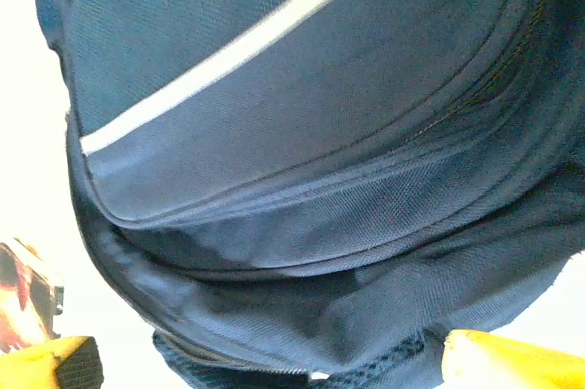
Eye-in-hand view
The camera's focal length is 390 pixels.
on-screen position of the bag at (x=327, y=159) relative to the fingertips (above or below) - above
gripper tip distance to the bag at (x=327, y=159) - 2.6 inches
